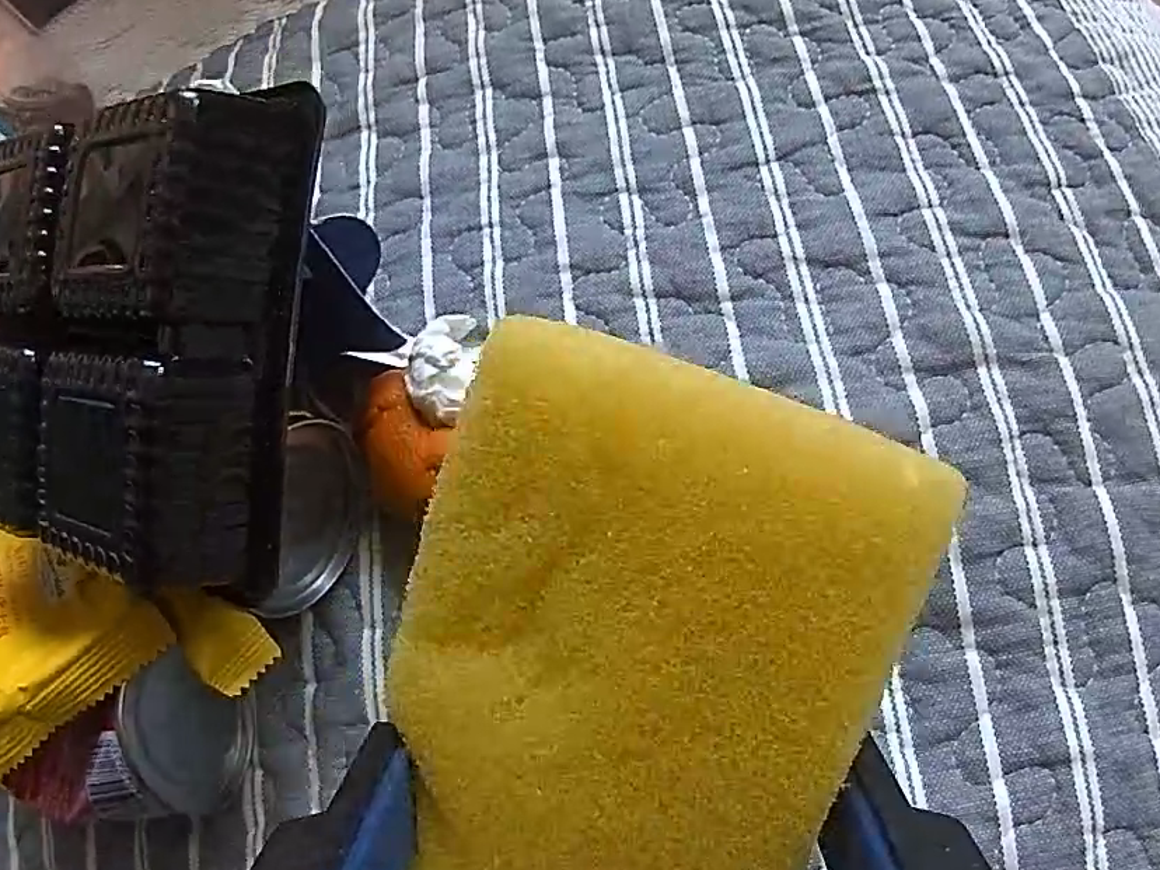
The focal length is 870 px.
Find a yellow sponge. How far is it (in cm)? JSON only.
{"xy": [673, 575], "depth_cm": 9.7}
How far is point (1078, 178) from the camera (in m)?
0.22
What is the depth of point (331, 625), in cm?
22.5
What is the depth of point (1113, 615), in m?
0.18
